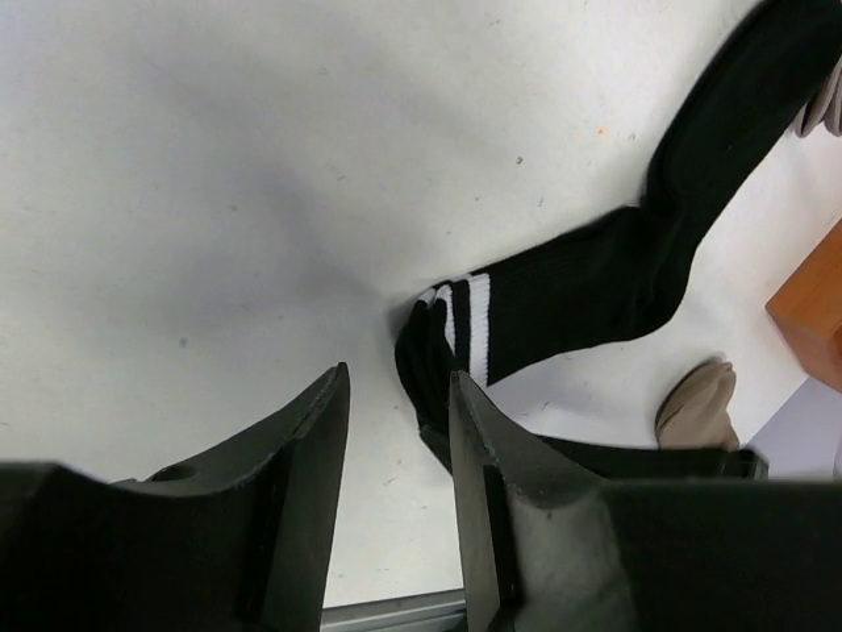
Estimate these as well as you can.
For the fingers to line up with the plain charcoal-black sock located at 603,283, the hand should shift 4 inches right.
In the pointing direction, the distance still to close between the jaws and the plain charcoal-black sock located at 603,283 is 4 inches.
